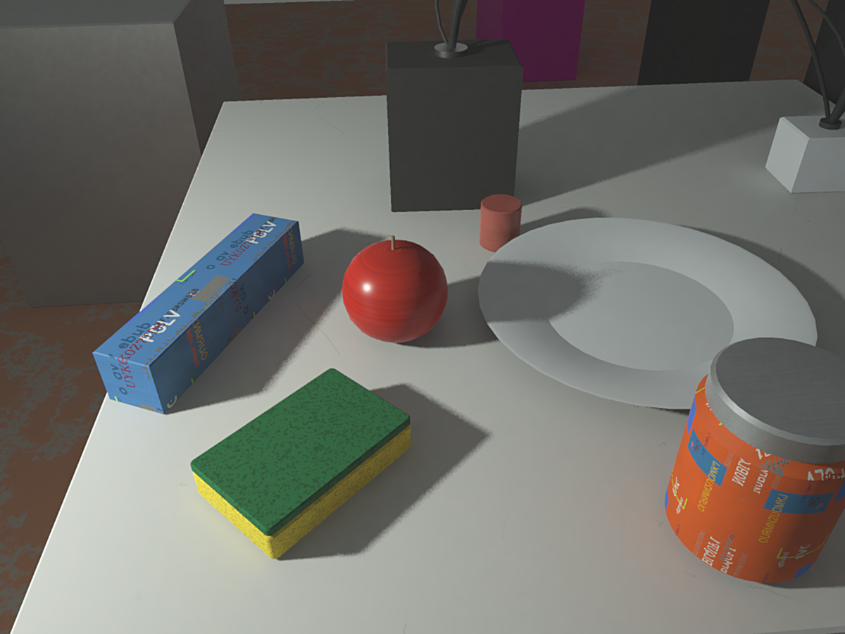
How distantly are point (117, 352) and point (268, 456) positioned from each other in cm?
12.8

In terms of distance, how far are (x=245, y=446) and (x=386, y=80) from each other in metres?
0.339

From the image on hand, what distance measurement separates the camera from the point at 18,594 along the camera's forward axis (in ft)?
3.895

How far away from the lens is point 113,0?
1.613m

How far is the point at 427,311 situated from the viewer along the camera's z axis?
1.563 ft

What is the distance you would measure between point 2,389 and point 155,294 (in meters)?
1.279

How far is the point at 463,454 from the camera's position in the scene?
1.390 feet

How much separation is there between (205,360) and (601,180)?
434mm

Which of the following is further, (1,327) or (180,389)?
(1,327)

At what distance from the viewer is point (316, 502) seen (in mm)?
373

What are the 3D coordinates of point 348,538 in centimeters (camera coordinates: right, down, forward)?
(-3.9, 11.8, 37.7)

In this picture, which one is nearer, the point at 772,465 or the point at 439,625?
the point at 772,465

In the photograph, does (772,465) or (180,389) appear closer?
(772,465)

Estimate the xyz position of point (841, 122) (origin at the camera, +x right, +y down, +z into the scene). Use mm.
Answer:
(396, -183, 671)

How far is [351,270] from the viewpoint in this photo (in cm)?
48.3

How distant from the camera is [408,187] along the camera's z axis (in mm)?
650

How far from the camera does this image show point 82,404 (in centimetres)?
155.3
